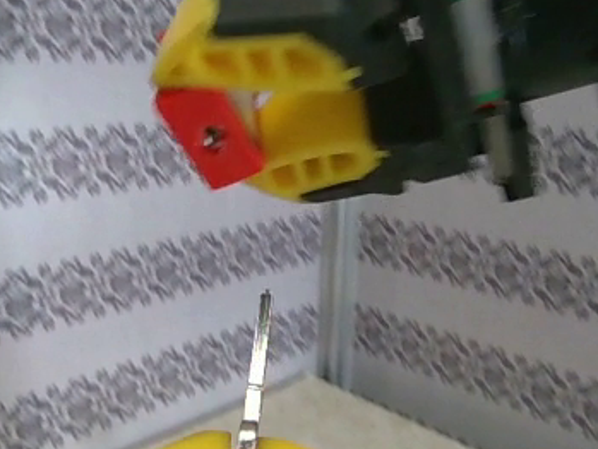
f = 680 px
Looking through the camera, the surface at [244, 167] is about 0.214m away.
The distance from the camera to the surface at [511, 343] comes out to 0.817m.
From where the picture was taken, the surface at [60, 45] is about 0.629m away.
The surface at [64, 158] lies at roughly 0.651m from the camera.
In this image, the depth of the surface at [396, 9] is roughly 0.158m.
